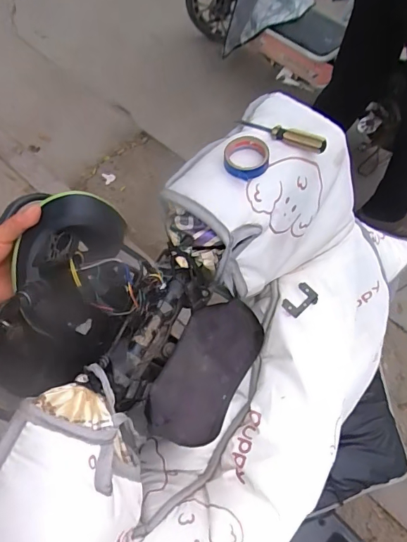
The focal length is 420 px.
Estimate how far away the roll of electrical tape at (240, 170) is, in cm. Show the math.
Edge pixels: (223, 157), (269, 157)
Physical size ≈ 5.2 cm
Size in pixels = 269 − 223 = 46 px
Distance from the camera = focal length × physical size / size in pixels = 420 × 5.2 / 46 = 47.5 cm
